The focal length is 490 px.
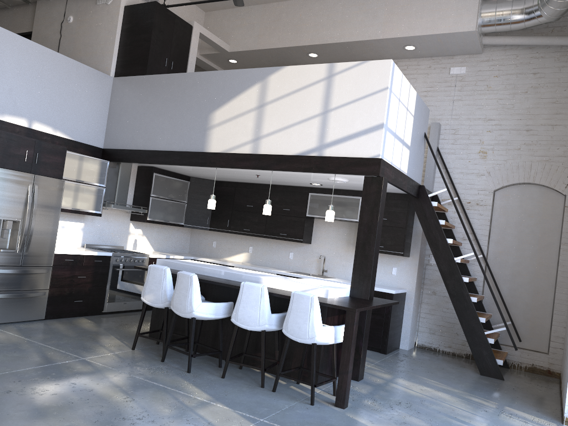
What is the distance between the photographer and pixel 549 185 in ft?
22.8

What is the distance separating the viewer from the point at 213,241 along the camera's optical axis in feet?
30.1

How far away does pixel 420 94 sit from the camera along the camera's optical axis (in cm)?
796

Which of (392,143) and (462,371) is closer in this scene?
(392,143)

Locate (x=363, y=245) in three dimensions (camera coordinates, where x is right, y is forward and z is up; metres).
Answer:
(0.86, 5.32, -0.27)

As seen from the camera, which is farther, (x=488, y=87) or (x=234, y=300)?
(x=488, y=87)

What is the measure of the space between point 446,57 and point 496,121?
4.33 ft

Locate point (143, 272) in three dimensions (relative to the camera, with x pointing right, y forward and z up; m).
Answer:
(-2.15, 7.52, -0.80)

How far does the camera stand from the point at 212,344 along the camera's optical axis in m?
5.45

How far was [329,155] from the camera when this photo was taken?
5.63m

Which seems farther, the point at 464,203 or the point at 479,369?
the point at 464,203

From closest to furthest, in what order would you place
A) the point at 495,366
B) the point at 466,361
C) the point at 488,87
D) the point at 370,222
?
the point at 370,222 → the point at 495,366 → the point at 466,361 → the point at 488,87

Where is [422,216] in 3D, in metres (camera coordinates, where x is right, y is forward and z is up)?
(1.92, 6.81, 0.06)

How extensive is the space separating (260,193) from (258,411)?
487 cm

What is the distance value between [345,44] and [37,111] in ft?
15.3

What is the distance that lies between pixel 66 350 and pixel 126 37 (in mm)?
4834

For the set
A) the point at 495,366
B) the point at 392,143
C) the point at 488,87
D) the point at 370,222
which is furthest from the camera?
the point at 488,87

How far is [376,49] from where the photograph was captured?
7919 mm

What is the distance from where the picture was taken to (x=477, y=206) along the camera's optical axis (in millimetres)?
7379

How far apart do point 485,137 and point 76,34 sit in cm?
667

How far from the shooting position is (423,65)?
26.2 feet

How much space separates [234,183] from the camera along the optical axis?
865 centimetres

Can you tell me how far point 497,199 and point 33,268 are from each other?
6.41m
